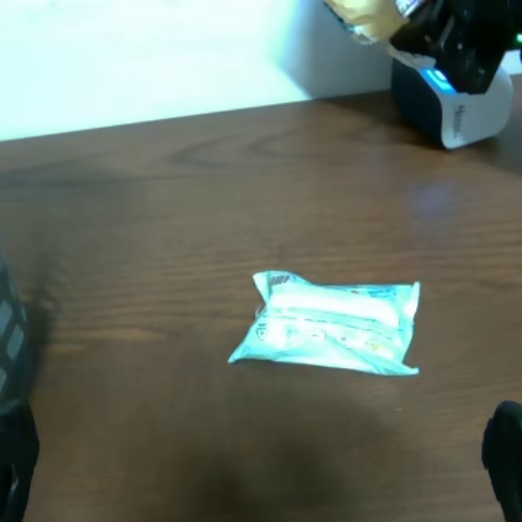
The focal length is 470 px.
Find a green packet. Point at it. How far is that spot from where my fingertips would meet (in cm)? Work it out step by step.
Where the fingertips would meet: at (254, 428), depth ≈ 9.5 cm
Green packet: at (335, 326), depth ≈ 31.9 cm
Forward = object depth − fingertip depth = 31.9 − 9.5 = 22.4 cm
Right of the fingertips ≈ 5.3 cm
Down from the fingertips ≈ 1.1 cm
Distance = √(forward² + right² + down²) = √(22.4² + 5.3² + 1.1²) = 23.0 cm
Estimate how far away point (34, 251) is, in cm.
42.8
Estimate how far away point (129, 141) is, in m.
0.558
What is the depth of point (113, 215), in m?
0.458
